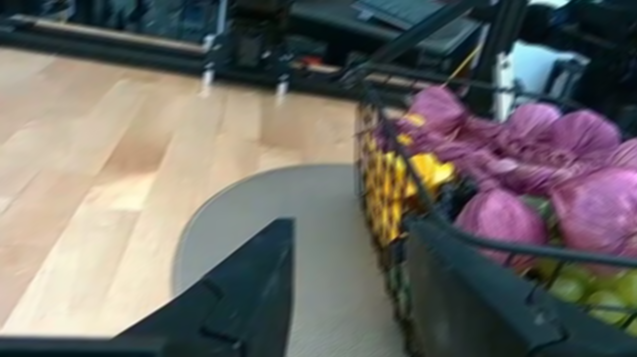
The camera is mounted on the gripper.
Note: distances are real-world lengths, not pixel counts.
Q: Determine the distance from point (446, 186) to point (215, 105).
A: 37.9 centimetres
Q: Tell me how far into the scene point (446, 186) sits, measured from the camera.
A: 33.1 centimetres
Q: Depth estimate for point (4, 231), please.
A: 34.7 centimetres
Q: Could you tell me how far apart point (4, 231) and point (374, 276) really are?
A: 26.9 centimetres
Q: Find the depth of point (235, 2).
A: 56.4 centimetres
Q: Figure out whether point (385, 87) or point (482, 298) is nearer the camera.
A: point (482, 298)
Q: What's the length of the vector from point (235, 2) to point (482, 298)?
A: 55.3 centimetres
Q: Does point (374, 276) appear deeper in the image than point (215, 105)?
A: nope
